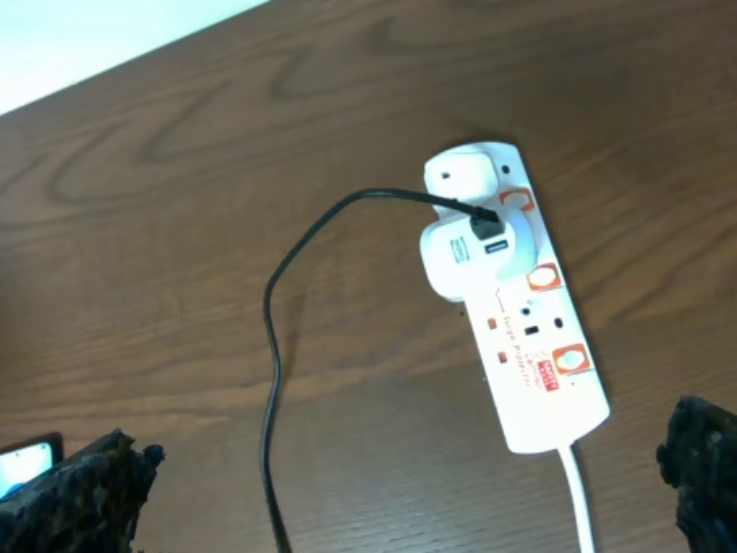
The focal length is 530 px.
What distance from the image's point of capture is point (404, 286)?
15.29 inches

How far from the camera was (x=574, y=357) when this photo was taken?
324 millimetres

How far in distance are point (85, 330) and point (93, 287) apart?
0.037 meters

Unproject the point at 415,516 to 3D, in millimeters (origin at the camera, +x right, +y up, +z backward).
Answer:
(32, -161, -354)

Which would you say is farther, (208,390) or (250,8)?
(250,8)

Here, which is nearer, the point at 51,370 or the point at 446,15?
the point at 446,15

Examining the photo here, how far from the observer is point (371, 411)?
1.236ft

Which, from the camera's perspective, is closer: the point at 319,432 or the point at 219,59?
the point at 319,432

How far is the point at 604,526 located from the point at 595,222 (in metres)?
0.195

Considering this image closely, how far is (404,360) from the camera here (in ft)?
1.238

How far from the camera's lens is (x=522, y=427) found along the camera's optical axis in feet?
1.057

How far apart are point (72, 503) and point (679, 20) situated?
1.490 ft

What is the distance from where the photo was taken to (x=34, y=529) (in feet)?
0.230

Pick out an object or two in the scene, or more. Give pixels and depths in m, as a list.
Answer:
- socket (532, 331): 0.331 m

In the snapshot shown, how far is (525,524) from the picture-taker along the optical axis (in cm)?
33.4

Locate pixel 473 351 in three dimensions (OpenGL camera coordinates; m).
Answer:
(0.073, -0.052, -0.365)

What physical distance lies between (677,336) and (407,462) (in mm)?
196

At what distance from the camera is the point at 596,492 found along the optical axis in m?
0.326
